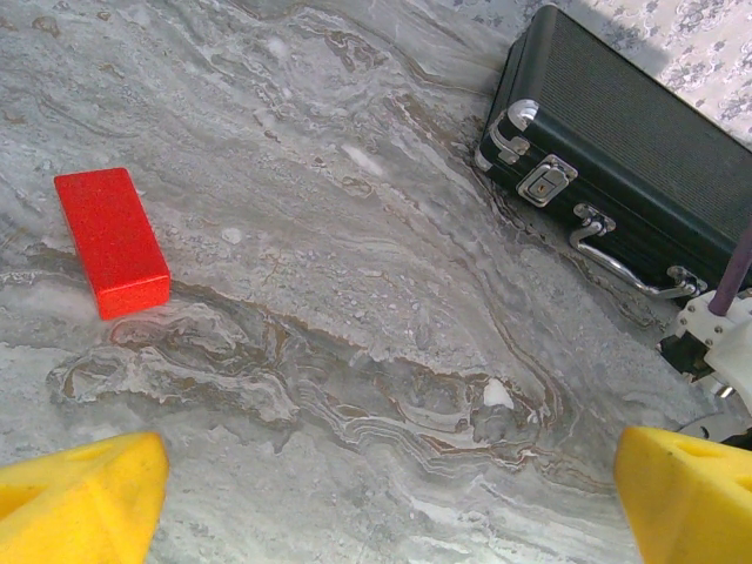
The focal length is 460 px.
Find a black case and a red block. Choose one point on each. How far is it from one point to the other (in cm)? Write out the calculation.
Black case: pixel (591, 140), depth ≈ 32.7 cm
Red block: pixel (113, 235), depth ≈ 19.6 cm
Gap across the image ≈ 27.7 cm
Depth gap = 32.7 - 19.6 = 13.1 cm
Straight-line distance = √(gap across the image² + depth gap²) = √(27.7² + 13.1²) = 30.6 cm
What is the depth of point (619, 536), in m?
0.266
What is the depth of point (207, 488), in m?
0.193
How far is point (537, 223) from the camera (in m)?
0.371
